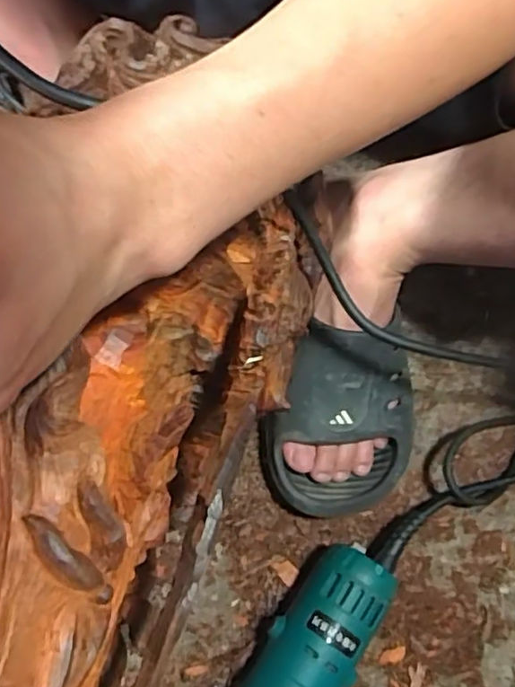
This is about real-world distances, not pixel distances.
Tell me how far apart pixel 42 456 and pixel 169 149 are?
103 millimetres

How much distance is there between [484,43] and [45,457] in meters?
0.214

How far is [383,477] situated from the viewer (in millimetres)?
426

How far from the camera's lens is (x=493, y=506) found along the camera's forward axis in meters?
0.444

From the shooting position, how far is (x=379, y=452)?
44.0 centimetres

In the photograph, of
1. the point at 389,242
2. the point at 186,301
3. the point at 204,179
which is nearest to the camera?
the point at 204,179

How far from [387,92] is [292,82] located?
0.041m

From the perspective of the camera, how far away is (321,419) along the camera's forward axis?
412 mm

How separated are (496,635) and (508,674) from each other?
2.6cm

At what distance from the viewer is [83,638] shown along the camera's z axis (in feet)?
0.622

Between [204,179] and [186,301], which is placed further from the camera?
[186,301]

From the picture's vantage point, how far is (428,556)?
43.0 centimetres

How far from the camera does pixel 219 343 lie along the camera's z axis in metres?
0.300

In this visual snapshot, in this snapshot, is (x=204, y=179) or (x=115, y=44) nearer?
(x=204, y=179)

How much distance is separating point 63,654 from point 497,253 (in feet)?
0.985

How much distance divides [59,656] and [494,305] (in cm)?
43.5

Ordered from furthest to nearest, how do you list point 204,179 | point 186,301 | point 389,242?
point 389,242, point 186,301, point 204,179

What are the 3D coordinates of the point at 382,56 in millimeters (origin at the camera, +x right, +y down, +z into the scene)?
(43, -97, 226)

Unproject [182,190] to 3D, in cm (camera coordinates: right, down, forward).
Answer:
(-2.4, -4.6, 19.8)

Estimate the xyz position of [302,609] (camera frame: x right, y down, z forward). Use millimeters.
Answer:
(28, 167, 374)

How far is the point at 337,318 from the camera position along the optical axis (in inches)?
16.13

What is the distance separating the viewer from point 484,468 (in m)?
0.456
